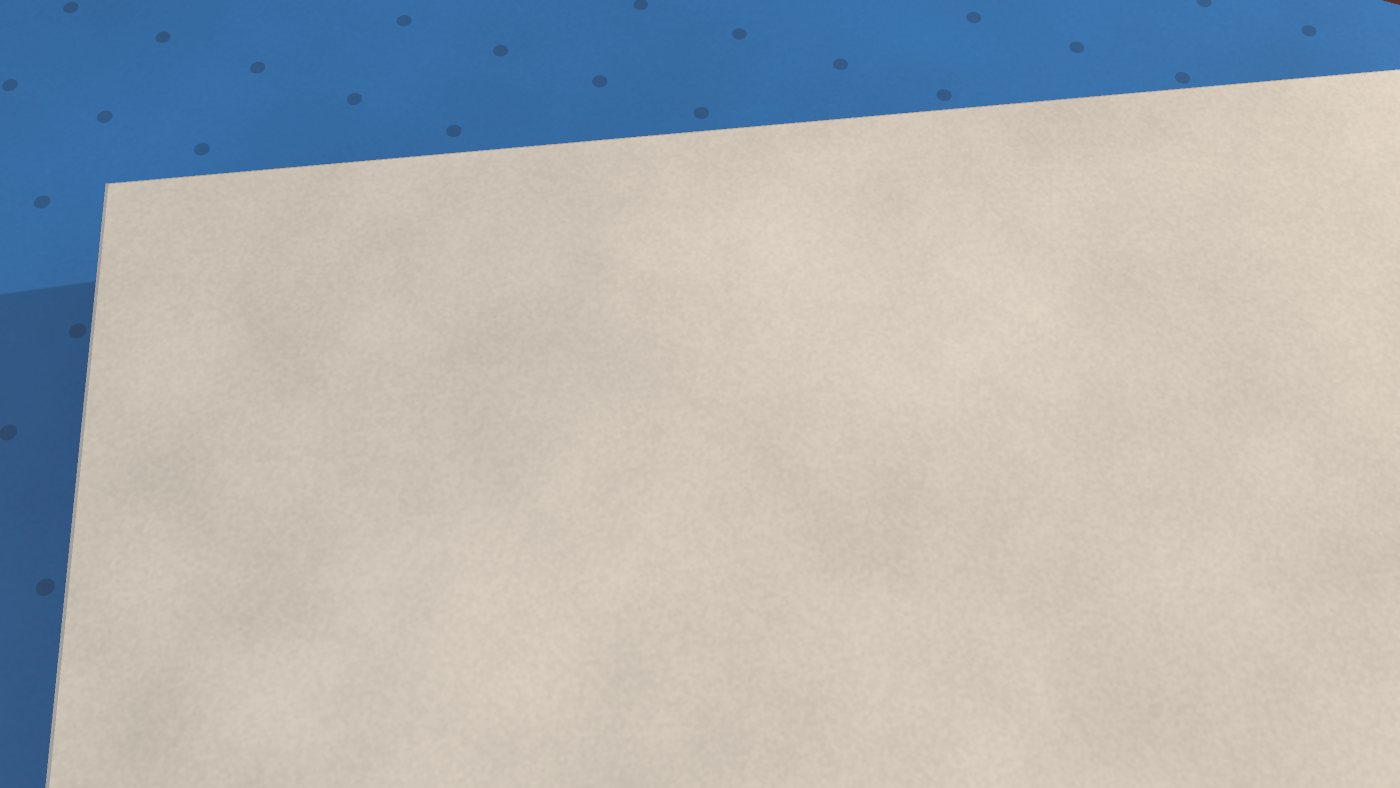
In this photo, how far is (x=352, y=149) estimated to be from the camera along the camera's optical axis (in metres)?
0.237

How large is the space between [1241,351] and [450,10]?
0.150 meters

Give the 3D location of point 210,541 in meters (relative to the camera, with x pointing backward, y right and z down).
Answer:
(-0.177, -0.063, 0.019)

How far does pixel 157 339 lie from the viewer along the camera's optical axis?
19.1 centimetres

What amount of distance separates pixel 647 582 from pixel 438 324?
0.048m

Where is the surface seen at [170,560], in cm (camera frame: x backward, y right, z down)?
(-17.6, -6.8, 2.1)

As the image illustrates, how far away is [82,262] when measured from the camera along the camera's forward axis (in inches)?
8.90

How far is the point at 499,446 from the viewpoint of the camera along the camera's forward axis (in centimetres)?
18.4

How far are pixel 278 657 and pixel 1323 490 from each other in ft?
0.449

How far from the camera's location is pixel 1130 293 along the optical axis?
195 millimetres

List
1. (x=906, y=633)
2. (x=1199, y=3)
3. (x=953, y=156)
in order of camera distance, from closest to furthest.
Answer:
(x=906, y=633)
(x=953, y=156)
(x=1199, y=3)

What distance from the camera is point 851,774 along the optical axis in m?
0.164

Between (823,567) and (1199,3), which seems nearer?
(823,567)

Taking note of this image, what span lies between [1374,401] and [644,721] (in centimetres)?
10.9

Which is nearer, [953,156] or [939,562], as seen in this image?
[939,562]

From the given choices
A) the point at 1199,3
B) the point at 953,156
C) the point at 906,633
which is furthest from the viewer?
the point at 1199,3

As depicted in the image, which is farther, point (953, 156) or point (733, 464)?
point (953, 156)

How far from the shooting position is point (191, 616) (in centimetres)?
17.2

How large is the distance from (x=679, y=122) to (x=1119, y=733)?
0.128 m

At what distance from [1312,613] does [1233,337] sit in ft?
0.132

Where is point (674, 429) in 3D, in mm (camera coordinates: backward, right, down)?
(-185, -3, 5)

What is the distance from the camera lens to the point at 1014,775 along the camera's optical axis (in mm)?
164

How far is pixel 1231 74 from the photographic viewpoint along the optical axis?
24.6 cm
